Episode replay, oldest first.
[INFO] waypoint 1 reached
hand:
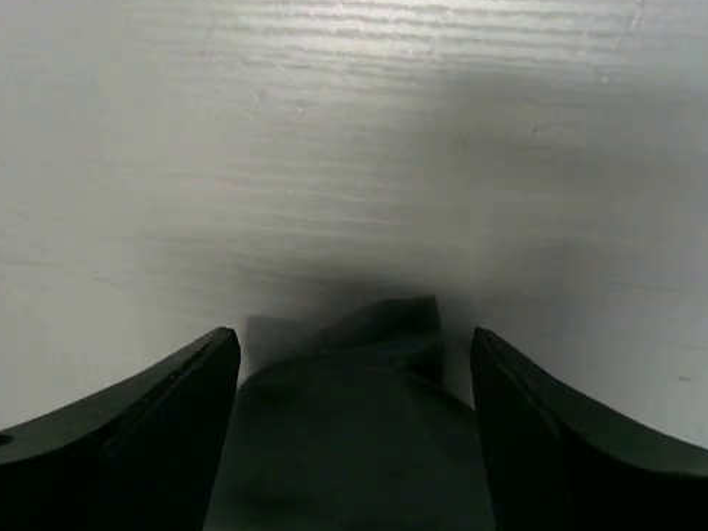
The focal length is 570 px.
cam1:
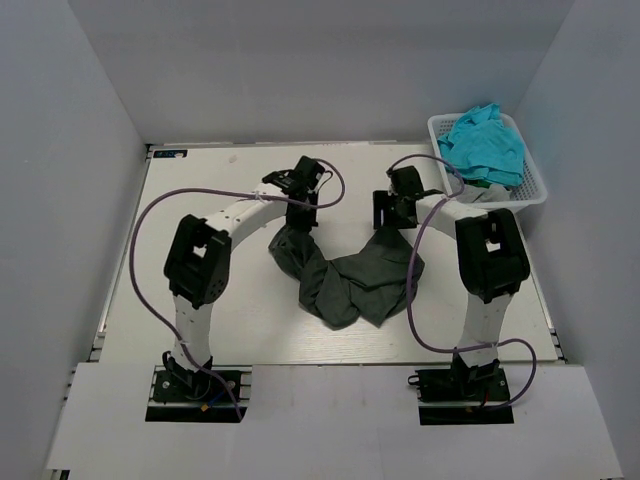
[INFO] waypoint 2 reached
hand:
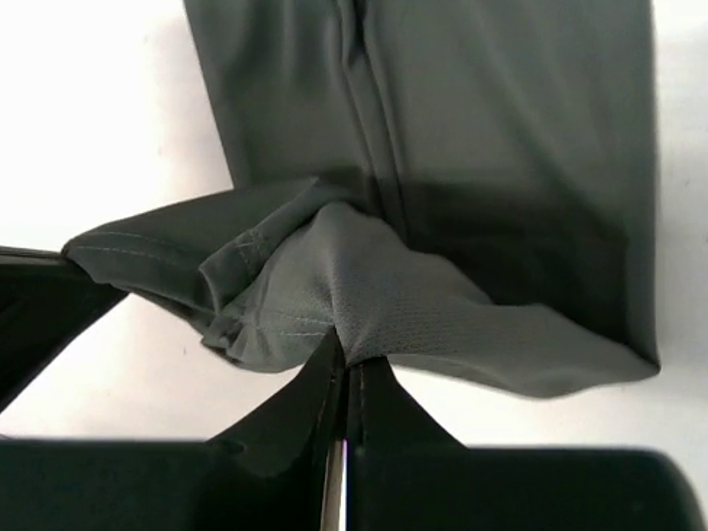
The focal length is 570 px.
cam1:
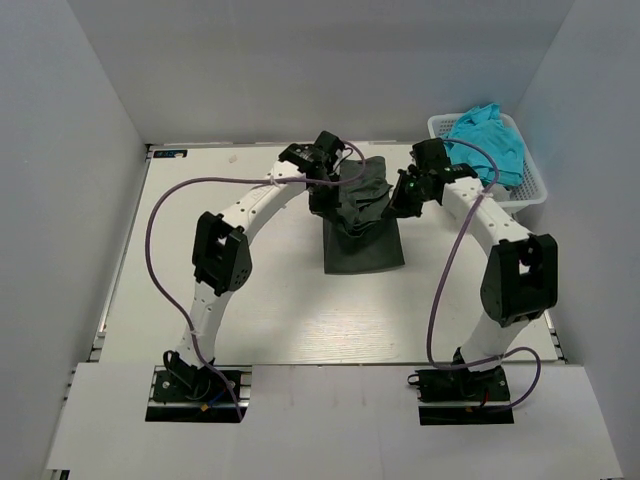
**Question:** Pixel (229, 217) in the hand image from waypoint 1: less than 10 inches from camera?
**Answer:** Yes

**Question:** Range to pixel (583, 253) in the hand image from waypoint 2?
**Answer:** 9.2 inches

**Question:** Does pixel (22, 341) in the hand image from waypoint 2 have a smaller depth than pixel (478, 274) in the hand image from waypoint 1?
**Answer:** No

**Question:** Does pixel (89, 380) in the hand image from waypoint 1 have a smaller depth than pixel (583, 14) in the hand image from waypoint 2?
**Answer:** Yes

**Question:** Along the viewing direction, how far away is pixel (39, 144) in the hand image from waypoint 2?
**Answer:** 15.9 inches

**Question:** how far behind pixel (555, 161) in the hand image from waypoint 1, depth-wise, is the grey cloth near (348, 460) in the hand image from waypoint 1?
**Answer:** 0.9 inches

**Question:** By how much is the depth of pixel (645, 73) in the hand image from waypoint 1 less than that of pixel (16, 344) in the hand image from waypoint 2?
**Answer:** 2.9 inches

